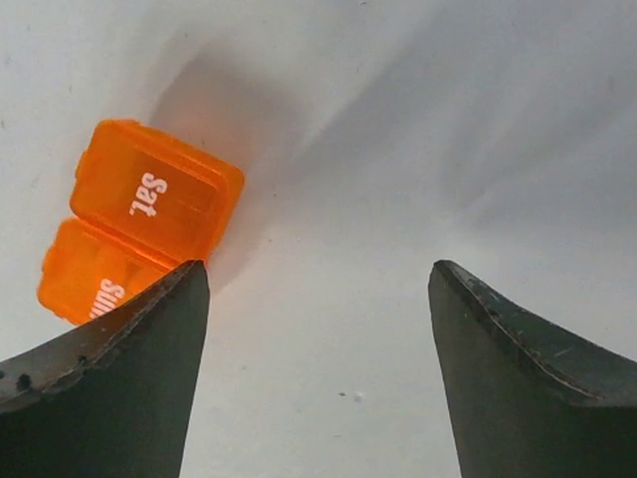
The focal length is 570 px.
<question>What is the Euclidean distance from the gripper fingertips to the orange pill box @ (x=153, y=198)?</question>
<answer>It's 4.7cm.</answer>
